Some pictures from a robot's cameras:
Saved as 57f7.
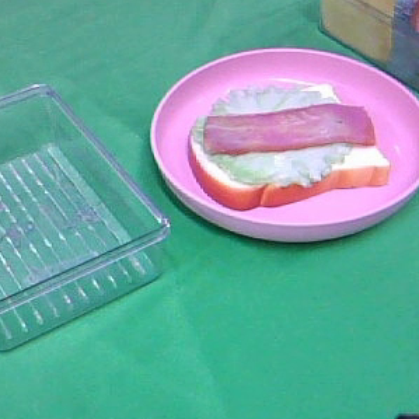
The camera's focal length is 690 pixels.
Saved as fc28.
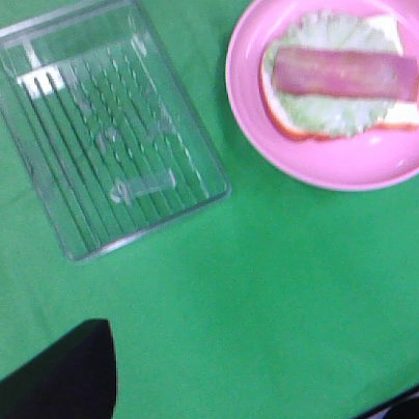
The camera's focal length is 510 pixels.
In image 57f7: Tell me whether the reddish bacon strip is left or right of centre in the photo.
right
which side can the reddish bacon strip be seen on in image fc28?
right
